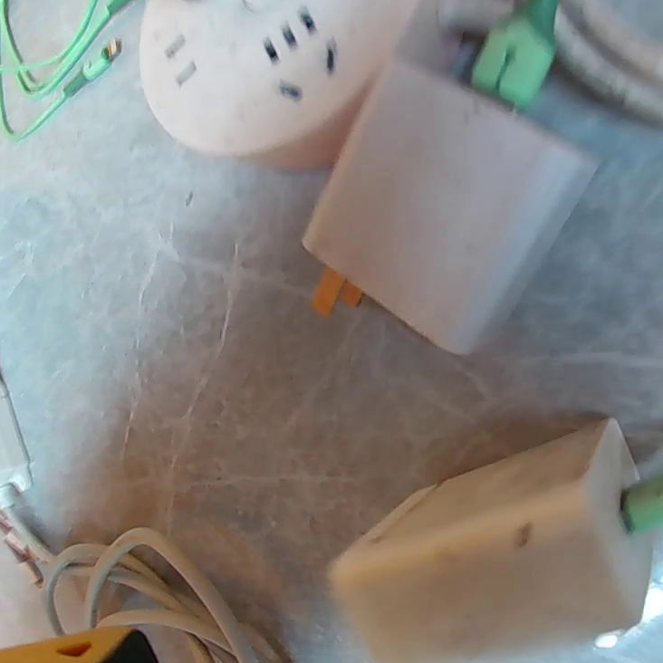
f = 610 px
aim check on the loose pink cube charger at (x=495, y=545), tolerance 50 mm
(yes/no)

Yes.

